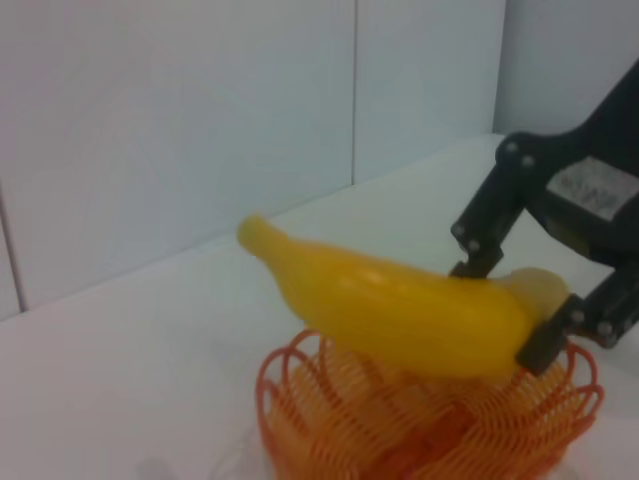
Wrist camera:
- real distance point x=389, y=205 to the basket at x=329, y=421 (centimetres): 35.8
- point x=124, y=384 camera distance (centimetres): 36.1
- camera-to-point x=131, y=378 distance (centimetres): 36.6
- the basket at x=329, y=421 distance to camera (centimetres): 32.3
